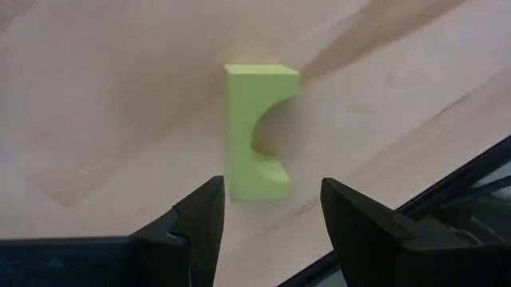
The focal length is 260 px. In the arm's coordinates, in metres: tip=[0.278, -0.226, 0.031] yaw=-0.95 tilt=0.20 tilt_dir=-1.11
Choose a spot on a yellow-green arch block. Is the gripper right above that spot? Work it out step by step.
Yellow-green arch block: at (261, 84)
Going straight down, the gripper lands at: (274, 178)
Offset right in the image ≈ -0.006 m
Offset up in the image ≈ 0.043 m
Image right, in the arm's axes = (cos(yaw), sin(yaw)) = (cos(-0.95), sin(-0.95)) = (0.582, -0.813)
Image up, in the arm's axes = (-sin(yaw), cos(yaw)) = (0.813, 0.582)
Move = offset right × image right + offset up × image up = -0.006 × (0.582, -0.813) + 0.043 × (0.813, 0.582) = (0.031, 0.030) m
New position = tip + move = (0.278, -0.226) + (0.031, 0.030) = (0.309, -0.196) m
Distance to move = √(0.031² + 0.030²) = 0.043 m
Lined up (within 0.02 m)? 0.043 ≥ 0.02, so no
